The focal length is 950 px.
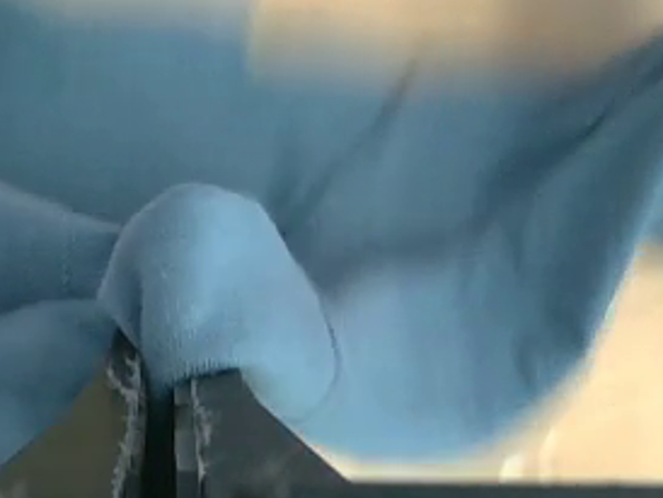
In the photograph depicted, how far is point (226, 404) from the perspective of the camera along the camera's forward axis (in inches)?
4.09

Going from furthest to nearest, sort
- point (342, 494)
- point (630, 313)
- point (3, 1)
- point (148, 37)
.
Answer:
point (630, 313) > point (148, 37) > point (3, 1) > point (342, 494)

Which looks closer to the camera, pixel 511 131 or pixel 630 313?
pixel 511 131

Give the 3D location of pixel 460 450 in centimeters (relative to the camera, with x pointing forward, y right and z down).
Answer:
(45.5, 5.8, 9.3)

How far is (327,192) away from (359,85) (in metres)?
0.05

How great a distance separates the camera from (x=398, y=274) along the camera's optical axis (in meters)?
0.42

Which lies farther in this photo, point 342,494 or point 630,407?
point 630,407

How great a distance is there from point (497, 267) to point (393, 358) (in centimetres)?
6.5

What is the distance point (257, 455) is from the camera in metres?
0.09

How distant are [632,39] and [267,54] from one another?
231mm

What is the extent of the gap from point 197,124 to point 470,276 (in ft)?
0.46

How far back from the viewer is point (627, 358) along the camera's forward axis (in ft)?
1.82

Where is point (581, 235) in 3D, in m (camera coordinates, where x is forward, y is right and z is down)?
(0.431, 0.107, -0.006)

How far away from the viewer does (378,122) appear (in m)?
0.44

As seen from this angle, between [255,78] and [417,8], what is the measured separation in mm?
95

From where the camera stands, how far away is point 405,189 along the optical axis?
0.43 metres

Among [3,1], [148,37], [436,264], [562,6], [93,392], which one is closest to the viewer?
[93,392]

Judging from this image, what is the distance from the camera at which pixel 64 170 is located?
1.165 ft

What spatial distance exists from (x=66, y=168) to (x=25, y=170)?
16mm

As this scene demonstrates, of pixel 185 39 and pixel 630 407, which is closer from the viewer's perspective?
pixel 185 39

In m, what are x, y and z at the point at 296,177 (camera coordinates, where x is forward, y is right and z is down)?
(0.414, -0.016, -0.031)

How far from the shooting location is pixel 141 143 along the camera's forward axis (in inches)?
14.68

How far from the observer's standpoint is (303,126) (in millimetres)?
416
